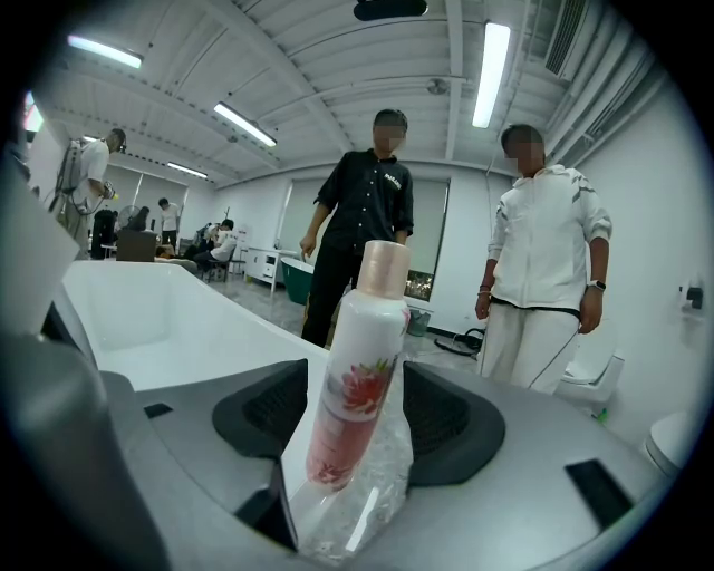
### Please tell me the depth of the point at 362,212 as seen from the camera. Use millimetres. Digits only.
780

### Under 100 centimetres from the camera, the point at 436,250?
no

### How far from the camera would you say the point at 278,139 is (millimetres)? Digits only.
2399

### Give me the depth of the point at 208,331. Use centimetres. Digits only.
44.8

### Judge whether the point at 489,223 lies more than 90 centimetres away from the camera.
yes

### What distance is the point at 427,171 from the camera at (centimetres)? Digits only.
239.1

